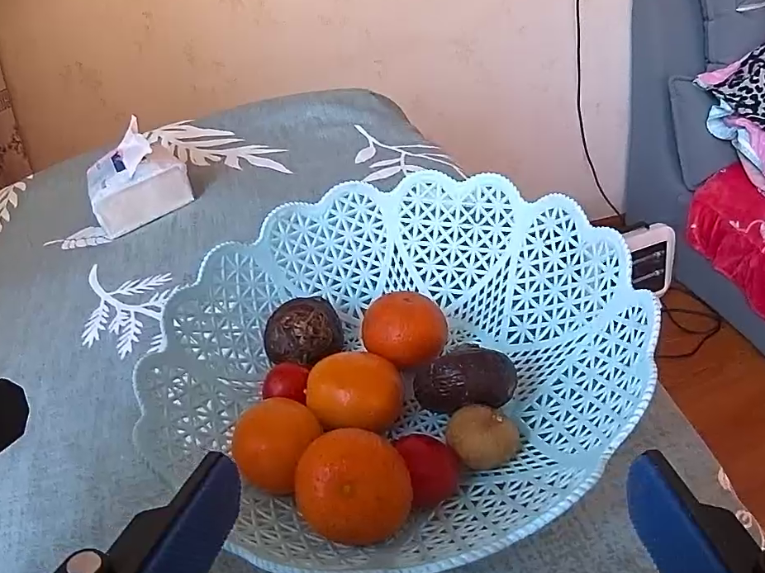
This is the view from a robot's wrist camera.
Query: In the camera image, the avocado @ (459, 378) is present on which side of the dark round fruit @ (303, 330): right or left?
Result: Right.
Query: With the camera looking straight north, which compass direction, east or west, leads from the avocado toward the dark round fruit @ (303, 330)?
Result: West.
